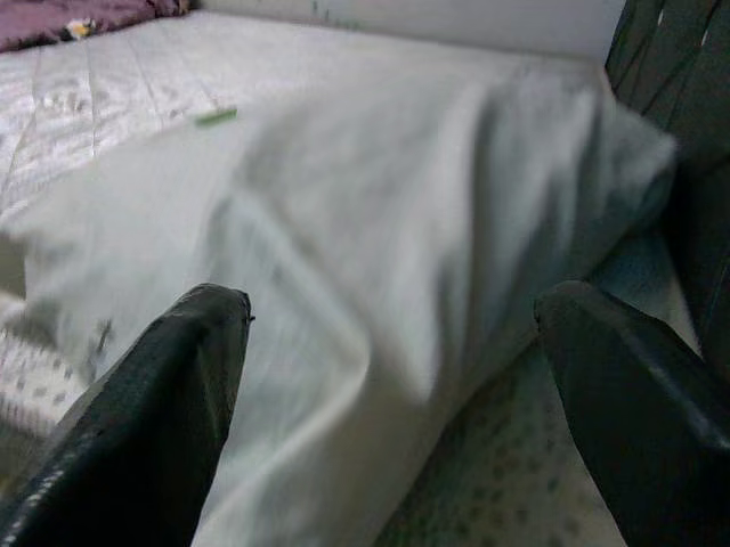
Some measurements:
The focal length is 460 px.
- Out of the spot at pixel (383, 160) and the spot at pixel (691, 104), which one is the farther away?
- The spot at pixel (691, 104).
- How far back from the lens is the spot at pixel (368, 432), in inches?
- 6.1 inches.
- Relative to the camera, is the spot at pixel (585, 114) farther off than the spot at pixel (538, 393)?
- Yes.
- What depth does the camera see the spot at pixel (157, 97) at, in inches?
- 32.1 inches.
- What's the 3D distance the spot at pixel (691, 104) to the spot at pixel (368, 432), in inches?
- 21.9 inches.
